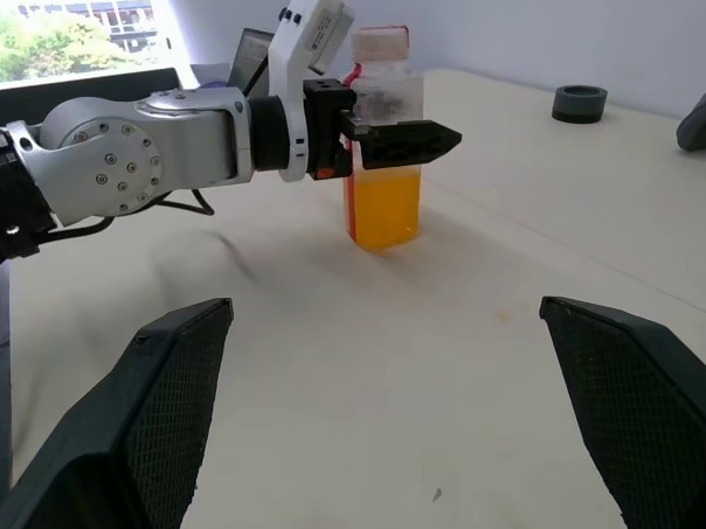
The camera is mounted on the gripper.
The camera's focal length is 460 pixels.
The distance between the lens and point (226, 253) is 0.390 m.
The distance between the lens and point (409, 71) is 0.316 m.
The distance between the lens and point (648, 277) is 0.335 m.
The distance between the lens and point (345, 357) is 0.281 m.
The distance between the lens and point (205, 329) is 0.085 m.
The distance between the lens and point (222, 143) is 0.285 m.
